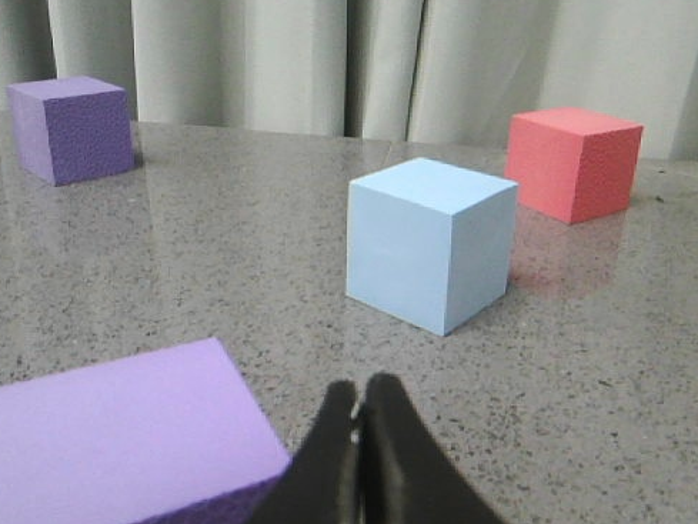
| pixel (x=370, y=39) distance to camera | 61.6cm. |
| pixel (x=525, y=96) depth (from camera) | 63.8cm. |
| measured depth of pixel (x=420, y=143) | 62.6cm. |
